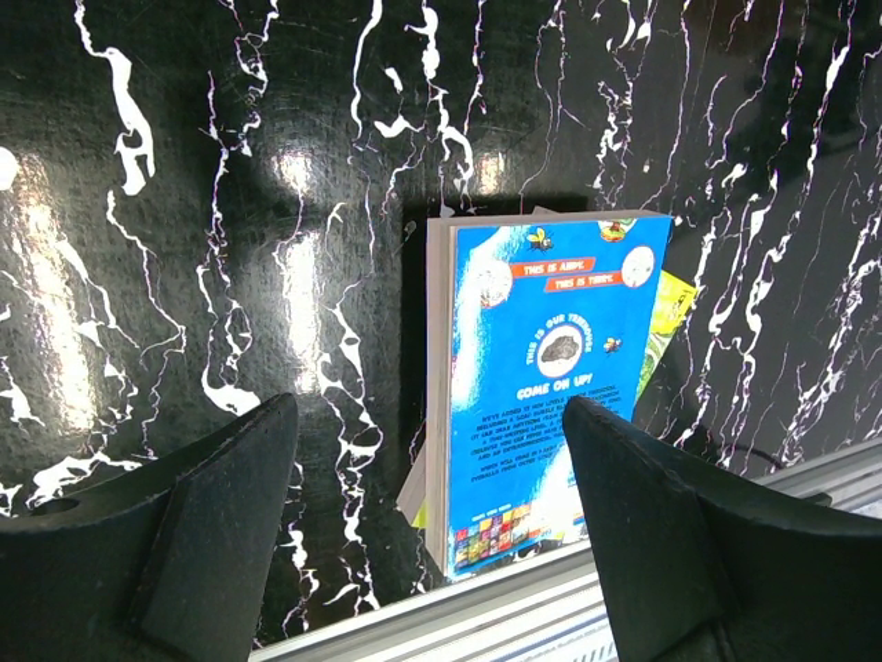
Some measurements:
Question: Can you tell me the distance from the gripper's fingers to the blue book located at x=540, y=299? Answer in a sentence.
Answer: The straight-line distance between the gripper tips and the blue book located at x=540, y=299 is 13.2 cm.

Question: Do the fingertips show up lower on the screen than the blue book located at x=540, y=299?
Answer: Yes.

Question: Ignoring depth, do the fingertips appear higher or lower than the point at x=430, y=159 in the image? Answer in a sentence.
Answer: In the image, the fingertips appear lower than the point at x=430, y=159.

